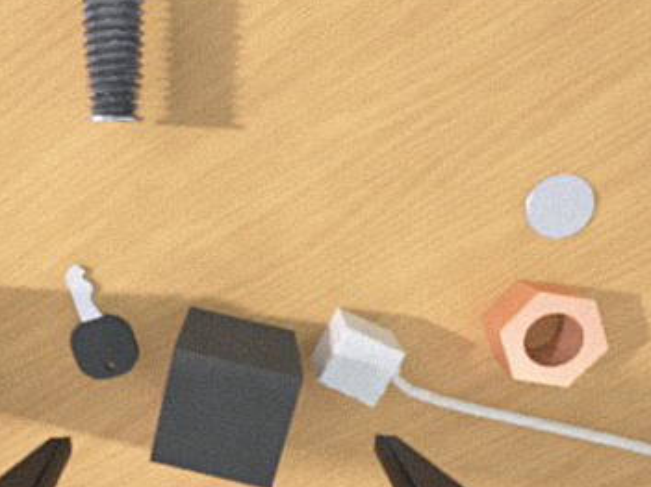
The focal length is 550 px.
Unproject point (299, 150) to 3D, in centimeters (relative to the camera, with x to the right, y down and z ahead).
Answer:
(-1.0, -3.3, 19.8)

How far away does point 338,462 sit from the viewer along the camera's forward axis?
0.226 m

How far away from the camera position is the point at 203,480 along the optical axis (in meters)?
0.221

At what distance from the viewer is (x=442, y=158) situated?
0.673 feet

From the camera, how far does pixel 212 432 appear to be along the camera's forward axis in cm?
17.1

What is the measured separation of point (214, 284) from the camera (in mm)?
204

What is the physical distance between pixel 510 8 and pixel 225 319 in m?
0.143

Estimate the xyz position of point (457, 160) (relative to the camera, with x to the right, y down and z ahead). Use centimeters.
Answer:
(4.4, -2.9, 20.6)

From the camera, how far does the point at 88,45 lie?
0.159m

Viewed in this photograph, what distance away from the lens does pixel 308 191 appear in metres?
0.202

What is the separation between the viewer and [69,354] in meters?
0.203

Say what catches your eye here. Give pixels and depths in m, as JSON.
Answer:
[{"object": "nut", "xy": [561, 349], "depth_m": 0.216}, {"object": "key", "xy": [99, 334], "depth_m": 0.200}, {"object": "coin", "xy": [559, 206], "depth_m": 0.211}, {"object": "bolt", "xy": [114, 21], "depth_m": 0.158}, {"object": "cube", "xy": [229, 399], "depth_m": 0.170}]
